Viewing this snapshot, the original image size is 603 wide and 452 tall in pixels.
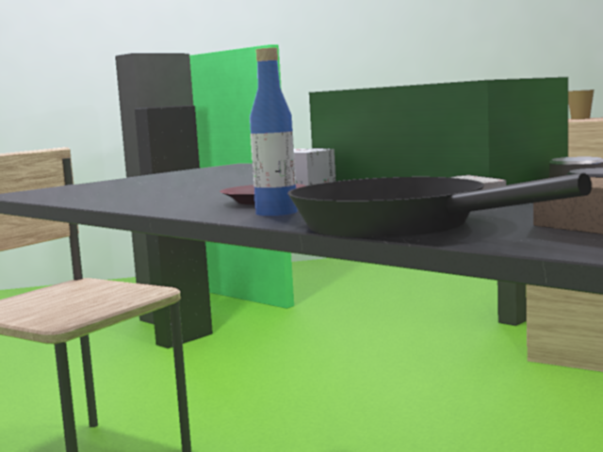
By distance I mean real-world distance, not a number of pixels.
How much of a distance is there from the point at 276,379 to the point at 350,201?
1.89 meters

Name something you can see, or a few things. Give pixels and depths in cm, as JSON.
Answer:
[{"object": "pan", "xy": [417, 210], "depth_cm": 84.0}, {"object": "bottle", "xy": [271, 140], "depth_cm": 105.6}]

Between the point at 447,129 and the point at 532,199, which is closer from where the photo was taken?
the point at 532,199

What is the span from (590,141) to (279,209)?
1.69 metres

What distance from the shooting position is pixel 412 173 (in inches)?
50.44

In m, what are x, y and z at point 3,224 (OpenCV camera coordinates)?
(-0.798, -0.004, 2.050)

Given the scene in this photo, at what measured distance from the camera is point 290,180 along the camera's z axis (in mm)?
1076

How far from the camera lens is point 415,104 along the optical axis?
125.4 centimetres

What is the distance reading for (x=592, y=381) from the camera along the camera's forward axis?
2.47 m

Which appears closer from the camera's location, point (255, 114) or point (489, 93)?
point (255, 114)

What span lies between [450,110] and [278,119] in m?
0.31

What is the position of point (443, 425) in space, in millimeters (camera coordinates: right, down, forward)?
(409, 574, 2206)

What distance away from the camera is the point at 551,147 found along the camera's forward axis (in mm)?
1309

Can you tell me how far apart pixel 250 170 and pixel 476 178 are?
792 mm

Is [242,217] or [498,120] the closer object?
[242,217]

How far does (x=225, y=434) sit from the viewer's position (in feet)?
7.30

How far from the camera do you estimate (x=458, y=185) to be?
0.99 metres

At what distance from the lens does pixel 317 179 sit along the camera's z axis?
1334mm
